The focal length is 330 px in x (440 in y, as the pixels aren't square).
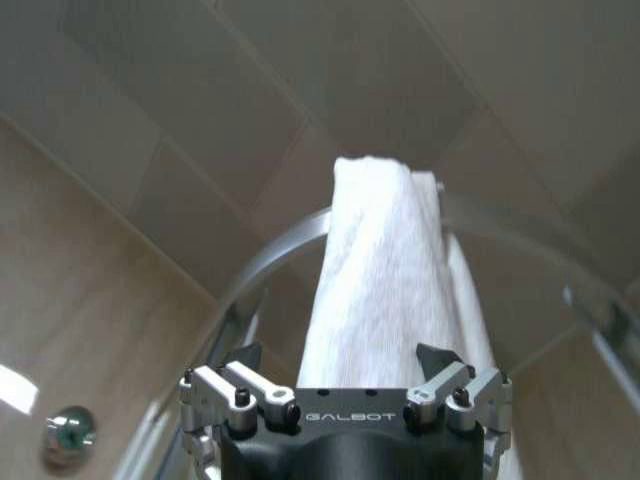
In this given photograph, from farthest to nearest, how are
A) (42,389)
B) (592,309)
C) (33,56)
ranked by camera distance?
(33,56) → (42,389) → (592,309)

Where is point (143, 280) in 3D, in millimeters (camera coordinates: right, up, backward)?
(-550, -86, -986)

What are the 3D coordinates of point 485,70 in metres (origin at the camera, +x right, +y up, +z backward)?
(0.366, 0.293, -0.736)

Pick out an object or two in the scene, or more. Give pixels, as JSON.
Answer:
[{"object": "towel", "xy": [386, 281]}]

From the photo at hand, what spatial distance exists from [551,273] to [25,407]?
1.286 metres

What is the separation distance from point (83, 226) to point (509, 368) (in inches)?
52.60

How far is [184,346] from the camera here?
3.153ft

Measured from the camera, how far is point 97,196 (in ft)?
3.317

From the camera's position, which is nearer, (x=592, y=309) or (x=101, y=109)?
(x=592, y=309)

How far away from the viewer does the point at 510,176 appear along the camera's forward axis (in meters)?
0.818

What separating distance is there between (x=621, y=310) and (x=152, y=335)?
104.6 centimetres

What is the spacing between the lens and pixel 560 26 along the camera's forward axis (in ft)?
2.247

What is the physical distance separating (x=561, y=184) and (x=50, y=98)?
1.378 meters

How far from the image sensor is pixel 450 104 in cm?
77.3

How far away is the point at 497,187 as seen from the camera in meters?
0.834

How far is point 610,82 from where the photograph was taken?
71.2cm

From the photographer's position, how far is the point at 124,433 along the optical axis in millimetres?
755

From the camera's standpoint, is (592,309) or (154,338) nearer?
(592,309)
